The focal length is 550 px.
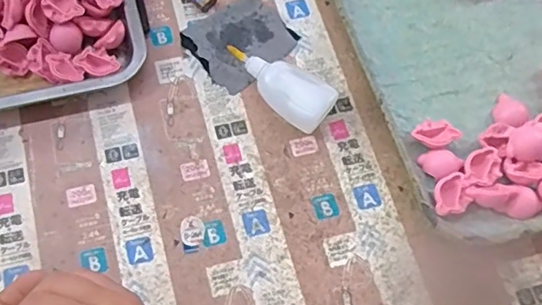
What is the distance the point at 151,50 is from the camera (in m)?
0.488

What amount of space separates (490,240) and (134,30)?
33.7 cm

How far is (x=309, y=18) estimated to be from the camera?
52.9cm

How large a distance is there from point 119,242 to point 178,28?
0.675 feet

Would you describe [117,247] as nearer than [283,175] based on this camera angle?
Yes

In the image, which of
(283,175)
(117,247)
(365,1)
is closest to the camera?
(117,247)

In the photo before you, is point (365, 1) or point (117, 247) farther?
point (365, 1)

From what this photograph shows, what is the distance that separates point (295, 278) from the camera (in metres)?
0.436

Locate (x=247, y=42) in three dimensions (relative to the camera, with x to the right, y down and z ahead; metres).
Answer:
(-0.023, -0.101, 0.506)

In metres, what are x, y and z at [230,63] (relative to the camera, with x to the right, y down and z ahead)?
(-0.038, -0.080, 0.493)

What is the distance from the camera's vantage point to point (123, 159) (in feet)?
1.483

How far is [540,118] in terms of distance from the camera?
48.9 centimetres

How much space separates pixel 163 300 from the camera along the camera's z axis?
414 millimetres

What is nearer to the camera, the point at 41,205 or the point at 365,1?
the point at 41,205

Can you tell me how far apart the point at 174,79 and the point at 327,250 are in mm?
198

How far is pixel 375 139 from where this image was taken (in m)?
0.488

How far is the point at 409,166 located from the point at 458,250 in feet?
0.252

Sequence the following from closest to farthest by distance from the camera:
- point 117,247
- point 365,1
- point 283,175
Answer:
point 117,247 → point 283,175 → point 365,1

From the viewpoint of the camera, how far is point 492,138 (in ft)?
1.587

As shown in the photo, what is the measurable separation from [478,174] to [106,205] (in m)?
0.303

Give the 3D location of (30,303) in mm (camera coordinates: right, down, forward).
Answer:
(-125, 79, 270)

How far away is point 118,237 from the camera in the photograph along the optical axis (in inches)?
16.83

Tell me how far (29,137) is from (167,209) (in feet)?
0.449
